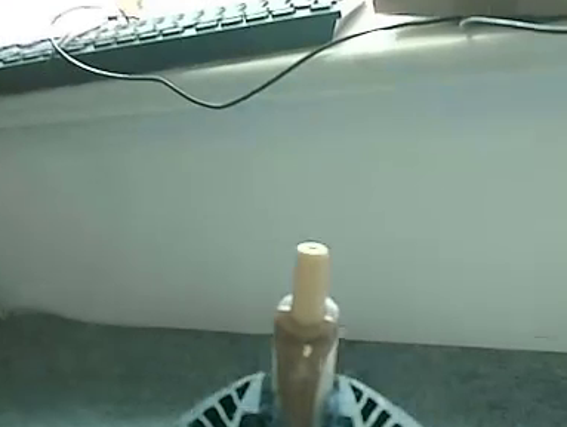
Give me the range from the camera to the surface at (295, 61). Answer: 18.4 inches
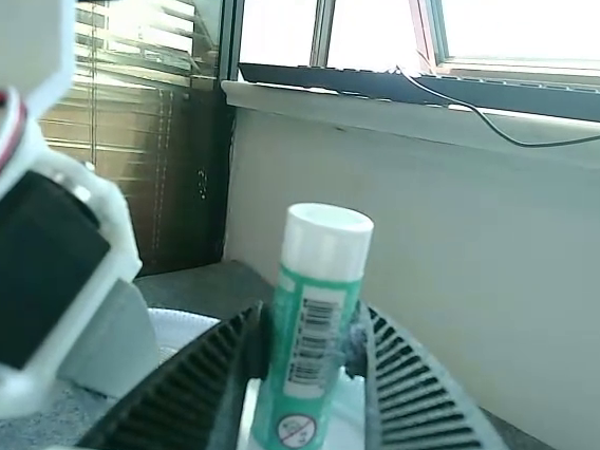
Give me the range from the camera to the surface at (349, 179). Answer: 21.4 inches
